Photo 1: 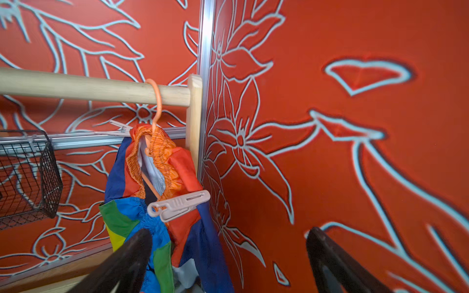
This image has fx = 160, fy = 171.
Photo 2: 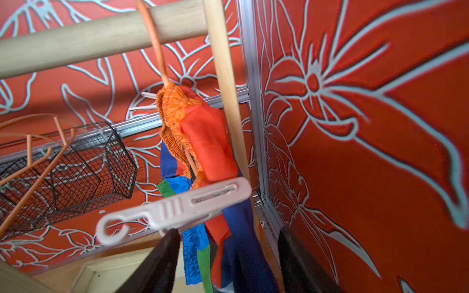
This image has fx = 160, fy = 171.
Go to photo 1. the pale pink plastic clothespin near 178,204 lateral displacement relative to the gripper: left by 56 millimeters
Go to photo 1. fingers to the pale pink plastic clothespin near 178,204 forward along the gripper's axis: 67 millimeters
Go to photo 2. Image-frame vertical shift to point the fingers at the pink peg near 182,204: up
